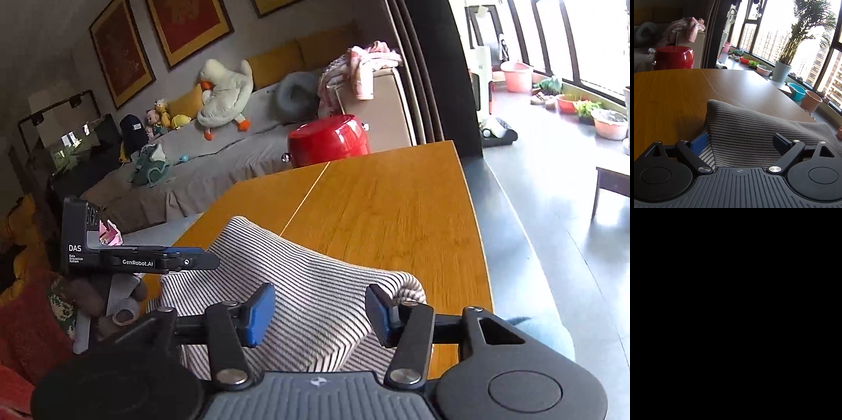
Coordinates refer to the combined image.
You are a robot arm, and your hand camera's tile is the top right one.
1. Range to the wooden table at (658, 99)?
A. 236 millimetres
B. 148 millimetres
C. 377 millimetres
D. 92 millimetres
A.
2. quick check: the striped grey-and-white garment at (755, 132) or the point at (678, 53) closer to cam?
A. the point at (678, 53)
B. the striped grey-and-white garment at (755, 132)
B.
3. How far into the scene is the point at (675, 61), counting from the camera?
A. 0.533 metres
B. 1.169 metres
A.
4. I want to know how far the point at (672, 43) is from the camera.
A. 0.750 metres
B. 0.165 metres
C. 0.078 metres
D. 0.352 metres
A.
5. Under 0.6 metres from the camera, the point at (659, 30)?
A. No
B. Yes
A.
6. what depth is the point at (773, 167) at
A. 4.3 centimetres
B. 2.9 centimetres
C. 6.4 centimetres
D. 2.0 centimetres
C.
